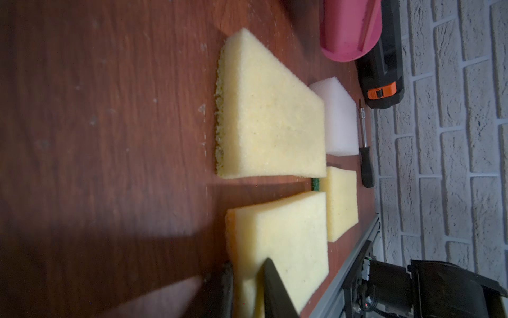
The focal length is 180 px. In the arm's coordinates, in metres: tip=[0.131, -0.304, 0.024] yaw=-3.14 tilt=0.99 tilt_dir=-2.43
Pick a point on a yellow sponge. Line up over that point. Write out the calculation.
Yellow sponge: at (289, 233)
Where the gripper would land: (240, 261)
Offset right in the image: about 0.021 m
Offset up in the image: about 0.013 m
Image right, in the arm's axes = (cos(yaw), sin(yaw)) = (cos(-3.14), sin(-3.14)) = (-1.000, -0.002)
Image up, in the arm's axes = (-sin(yaw), cos(yaw)) = (0.002, -1.000)
Move = offset right * image right + offset up * image up = 0.021 * (-1.000, -0.002) + 0.013 * (0.002, -1.000) = (-0.021, -0.013) m
Target = tip + move = (0.131, -0.304) + (-0.021, -0.013) = (0.110, -0.317) m
Distance to move = sqrt((-0.021)^2 + (-0.013)^2) = 0.025 m
Lined up already (within 0.02 m)? 0.025 >= 0.02, so no
